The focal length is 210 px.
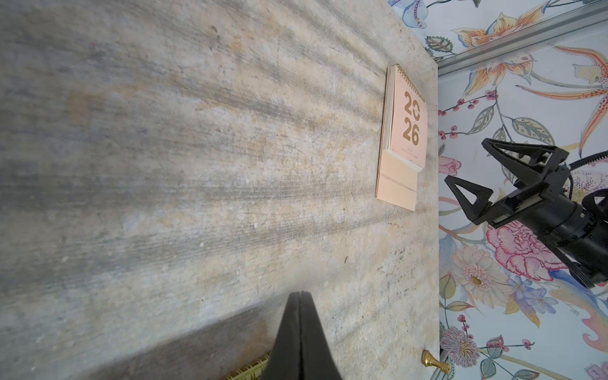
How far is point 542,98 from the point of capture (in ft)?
1.533

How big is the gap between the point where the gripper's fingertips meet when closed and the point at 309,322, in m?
0.021

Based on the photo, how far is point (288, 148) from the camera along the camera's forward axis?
214 millimetres

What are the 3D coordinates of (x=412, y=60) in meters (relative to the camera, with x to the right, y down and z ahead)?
(0.227, -0.241, 0.436)

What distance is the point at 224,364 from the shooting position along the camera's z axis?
16.8 cm

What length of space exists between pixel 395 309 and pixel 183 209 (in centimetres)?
38.5

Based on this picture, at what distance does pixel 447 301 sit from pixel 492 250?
17.7 cm

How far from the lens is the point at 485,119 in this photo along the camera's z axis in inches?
21.19

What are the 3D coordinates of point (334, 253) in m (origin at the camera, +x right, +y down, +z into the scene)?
(0.041, 0.077, 0.261)

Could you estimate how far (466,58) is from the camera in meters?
0.547

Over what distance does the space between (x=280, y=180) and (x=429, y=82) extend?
49.7cm

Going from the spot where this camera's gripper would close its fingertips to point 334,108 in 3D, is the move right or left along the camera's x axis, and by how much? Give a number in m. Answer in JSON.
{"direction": "right", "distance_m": 0.040}

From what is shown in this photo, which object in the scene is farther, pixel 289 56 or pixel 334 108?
pixel 334 108

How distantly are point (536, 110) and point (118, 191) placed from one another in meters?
0.741

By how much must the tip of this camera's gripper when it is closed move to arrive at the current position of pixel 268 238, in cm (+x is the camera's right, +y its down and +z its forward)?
(-3.1, -0.5, 10.2)

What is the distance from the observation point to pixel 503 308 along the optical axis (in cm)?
50.9

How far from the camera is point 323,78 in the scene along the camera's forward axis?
251 mm

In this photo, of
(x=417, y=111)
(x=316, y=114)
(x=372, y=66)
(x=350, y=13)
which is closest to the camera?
(x=316, y=114)

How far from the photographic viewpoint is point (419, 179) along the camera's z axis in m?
0.451

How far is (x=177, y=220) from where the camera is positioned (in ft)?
0.484

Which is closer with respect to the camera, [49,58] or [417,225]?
[49,58]

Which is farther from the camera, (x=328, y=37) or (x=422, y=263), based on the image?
(x=422, y=263)

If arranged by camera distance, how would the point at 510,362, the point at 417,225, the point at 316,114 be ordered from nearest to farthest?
the point at 316,114, the point at 417,225, the point at 510,362

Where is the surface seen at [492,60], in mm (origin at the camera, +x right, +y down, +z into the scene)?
(472, -289, 524)

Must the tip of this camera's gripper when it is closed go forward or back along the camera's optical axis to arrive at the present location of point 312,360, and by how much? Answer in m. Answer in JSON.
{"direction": "back", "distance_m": 0.034}

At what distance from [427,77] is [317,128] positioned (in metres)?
0.410

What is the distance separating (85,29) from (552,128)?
2.437ft
